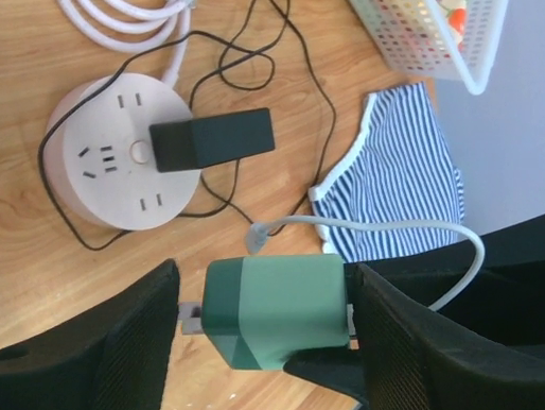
> To line the black plug block at (200,142) up horizontally with the round white power strip in the image, which way should it slide, left or right?
Left
> Suppose the image is rotated so its left edge becomes the top edge. Would the black plug block at (200,142) be above or below the round white power strip?
Below
